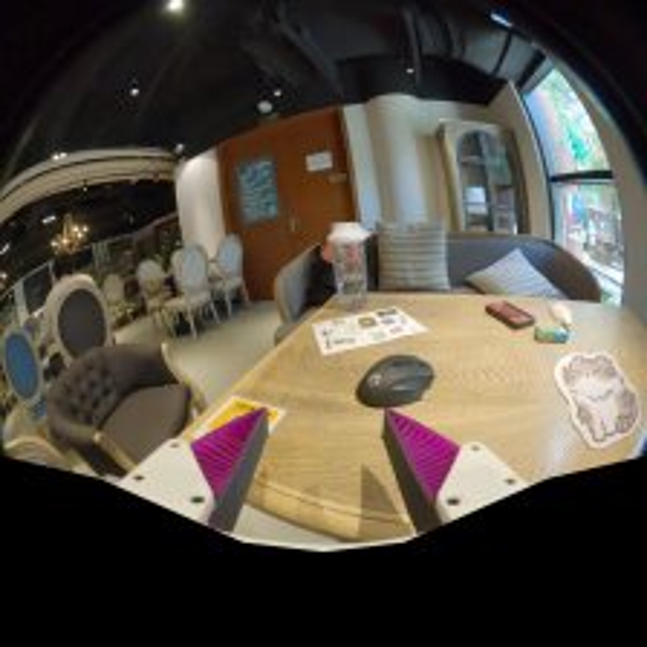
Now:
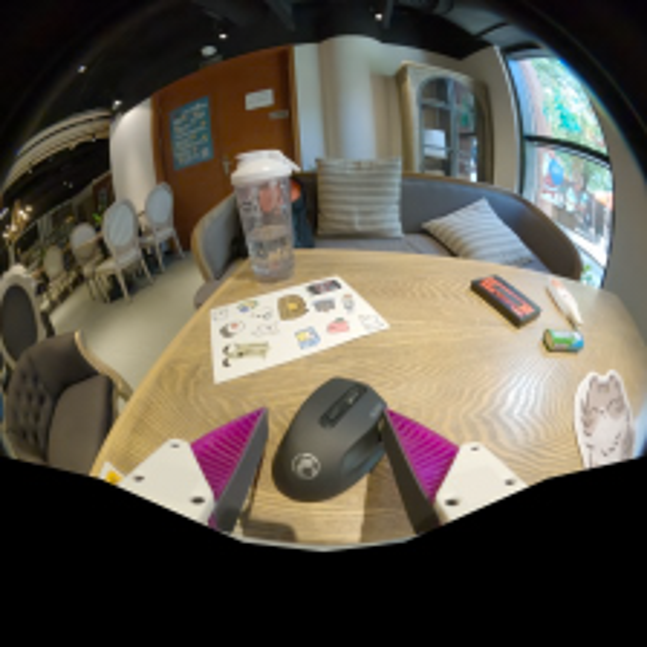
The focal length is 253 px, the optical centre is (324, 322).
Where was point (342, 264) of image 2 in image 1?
[399, 301]
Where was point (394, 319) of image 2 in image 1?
[431, 327]
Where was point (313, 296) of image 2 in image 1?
[380, 317]
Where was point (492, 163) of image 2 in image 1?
[527, 212]
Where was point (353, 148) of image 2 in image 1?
[406, 210]
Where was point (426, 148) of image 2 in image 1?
[469, 206]
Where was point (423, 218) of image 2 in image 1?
[466, 272]
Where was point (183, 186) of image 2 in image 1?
[252, 240]
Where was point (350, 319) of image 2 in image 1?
[405, 327]
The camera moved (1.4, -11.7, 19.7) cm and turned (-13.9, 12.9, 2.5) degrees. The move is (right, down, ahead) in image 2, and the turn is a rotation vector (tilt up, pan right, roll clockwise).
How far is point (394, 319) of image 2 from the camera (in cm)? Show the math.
In image 1: (431, 327)
Lens distortion: too large to triangulate
Depth by eye ≈ 32.8 cm
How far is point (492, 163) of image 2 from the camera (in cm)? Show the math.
In image 1: (527, 212)
Lens distortion: too large to triangulate
Depth by eye ≈ 163.3 cm
